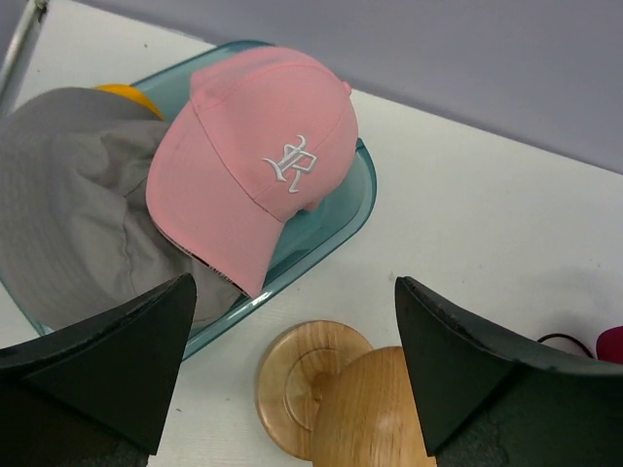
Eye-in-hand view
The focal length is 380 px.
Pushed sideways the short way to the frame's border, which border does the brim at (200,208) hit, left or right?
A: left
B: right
A
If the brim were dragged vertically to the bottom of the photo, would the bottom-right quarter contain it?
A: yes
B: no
B
